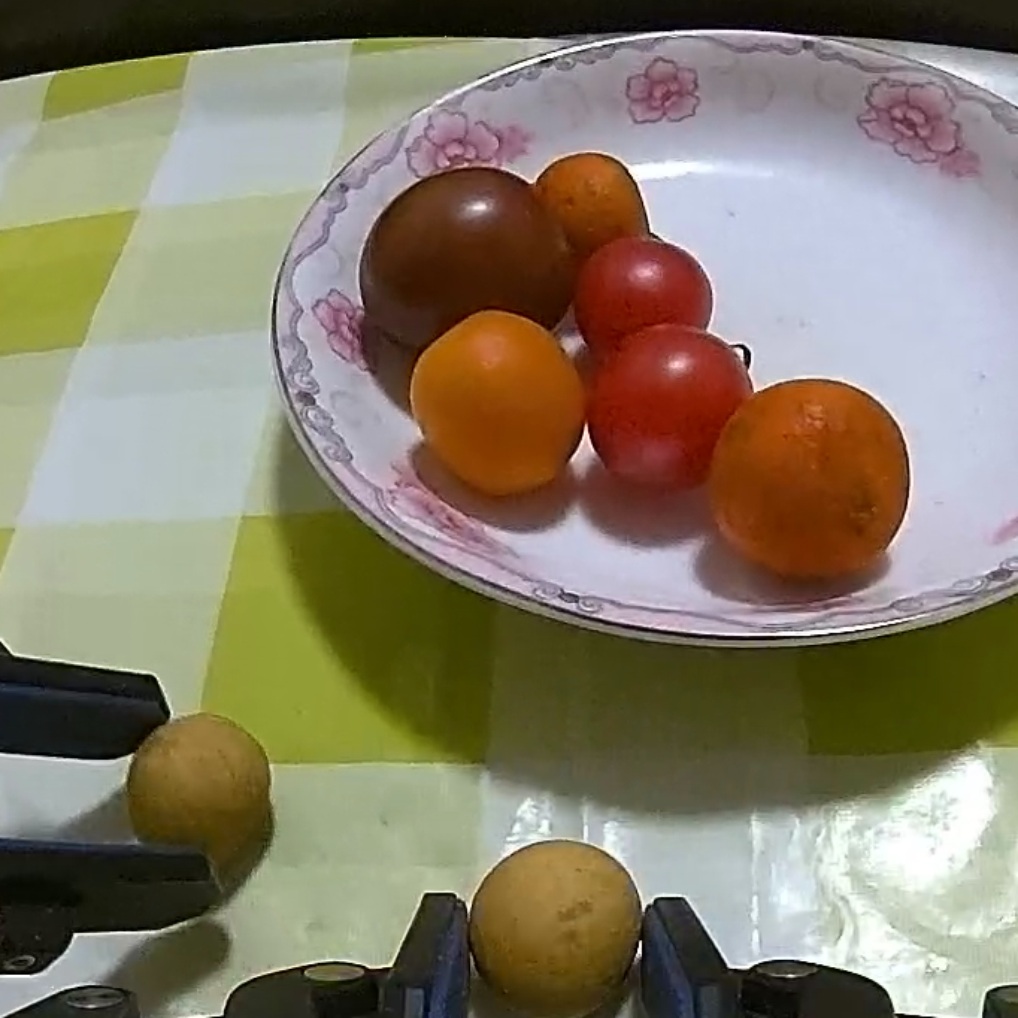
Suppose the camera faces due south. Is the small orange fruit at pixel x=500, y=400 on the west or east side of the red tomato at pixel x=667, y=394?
east

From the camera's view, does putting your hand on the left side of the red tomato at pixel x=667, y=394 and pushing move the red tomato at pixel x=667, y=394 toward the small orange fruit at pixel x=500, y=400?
no

